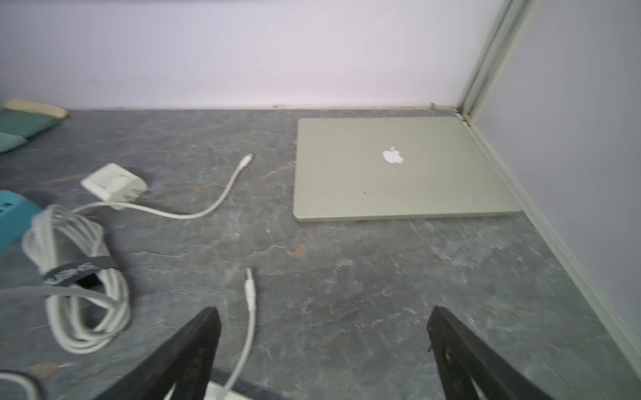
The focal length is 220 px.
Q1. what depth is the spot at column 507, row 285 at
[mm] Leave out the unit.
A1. 242

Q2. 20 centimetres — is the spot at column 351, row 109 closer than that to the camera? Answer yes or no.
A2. No

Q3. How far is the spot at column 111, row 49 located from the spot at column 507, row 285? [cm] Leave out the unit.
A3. 70.9

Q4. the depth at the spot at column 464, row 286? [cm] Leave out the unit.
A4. 24.3

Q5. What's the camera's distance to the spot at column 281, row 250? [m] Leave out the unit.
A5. 0.272

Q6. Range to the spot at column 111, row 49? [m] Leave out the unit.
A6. 0.417

